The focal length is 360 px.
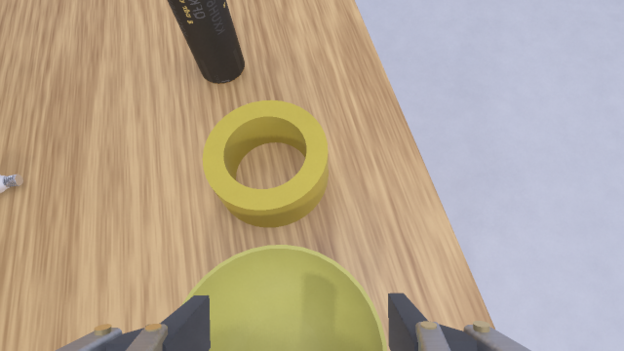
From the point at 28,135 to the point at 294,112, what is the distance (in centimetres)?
31.1

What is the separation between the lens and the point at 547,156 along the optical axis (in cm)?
115.6

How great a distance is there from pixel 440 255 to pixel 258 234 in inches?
6.63

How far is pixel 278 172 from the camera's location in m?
0.373

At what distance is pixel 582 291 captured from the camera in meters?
0.976

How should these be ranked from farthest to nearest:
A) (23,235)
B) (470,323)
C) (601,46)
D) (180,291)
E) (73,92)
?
(601,46), (73,92), (23,235), (180,291), (470,323)

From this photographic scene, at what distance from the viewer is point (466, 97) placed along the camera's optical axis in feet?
4.167

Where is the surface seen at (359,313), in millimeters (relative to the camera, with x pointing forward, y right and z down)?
(283, 37, 108)

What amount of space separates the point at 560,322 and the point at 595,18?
1183 mm

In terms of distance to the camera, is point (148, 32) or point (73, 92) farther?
point (148, 32)

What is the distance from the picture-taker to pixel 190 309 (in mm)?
129

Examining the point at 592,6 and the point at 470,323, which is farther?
the point at 592,6

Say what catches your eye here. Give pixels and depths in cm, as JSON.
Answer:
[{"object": "bulb", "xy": [10, 181], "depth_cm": 36.7}, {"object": "can", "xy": [211, 38], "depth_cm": 36.3}]

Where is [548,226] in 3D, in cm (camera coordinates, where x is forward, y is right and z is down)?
(105.7, 69.0, 14.9)

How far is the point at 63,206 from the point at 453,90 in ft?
4.056

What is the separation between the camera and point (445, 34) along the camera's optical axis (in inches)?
55.32

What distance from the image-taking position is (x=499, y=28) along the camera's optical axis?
140.4 centimetres

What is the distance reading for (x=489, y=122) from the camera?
1.222 m
